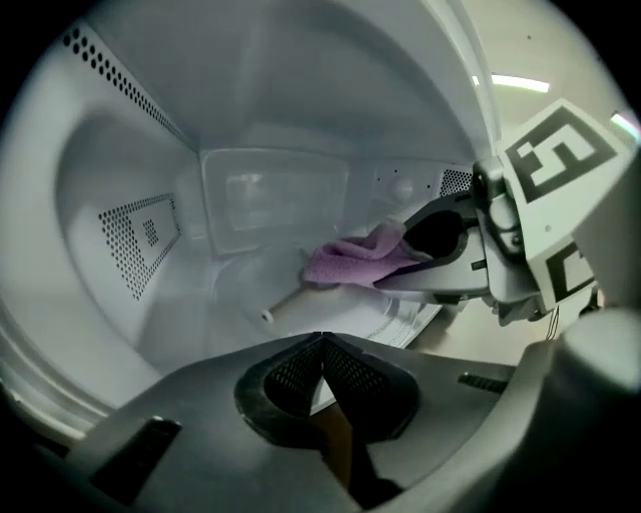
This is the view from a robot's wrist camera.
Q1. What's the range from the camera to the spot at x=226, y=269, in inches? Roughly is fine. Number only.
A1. 9

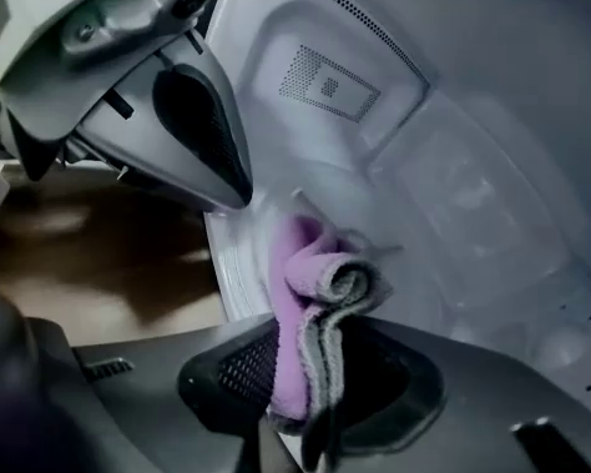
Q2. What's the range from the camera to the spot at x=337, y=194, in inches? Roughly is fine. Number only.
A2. 9

